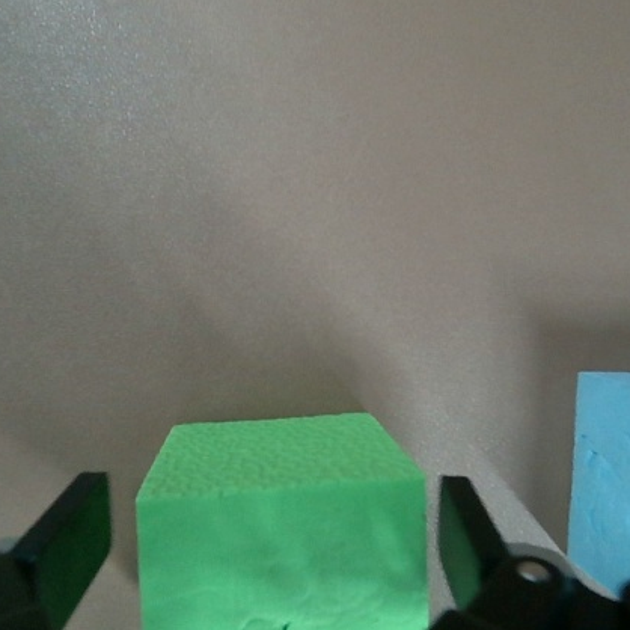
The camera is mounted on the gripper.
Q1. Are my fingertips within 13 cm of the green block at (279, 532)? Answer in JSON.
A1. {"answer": true}

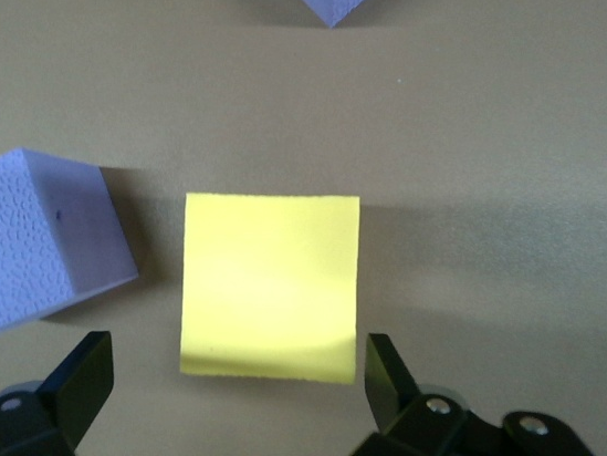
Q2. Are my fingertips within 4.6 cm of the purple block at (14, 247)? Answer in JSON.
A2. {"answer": false}

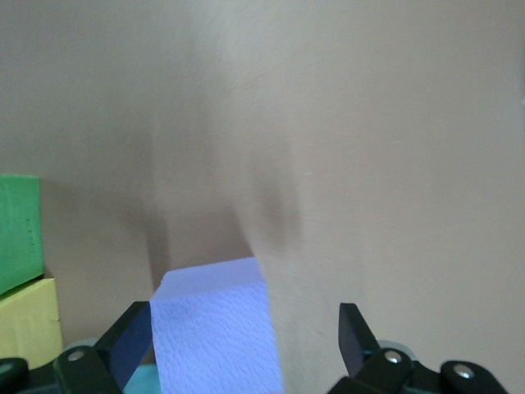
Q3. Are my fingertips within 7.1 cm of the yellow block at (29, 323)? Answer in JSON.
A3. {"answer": false}

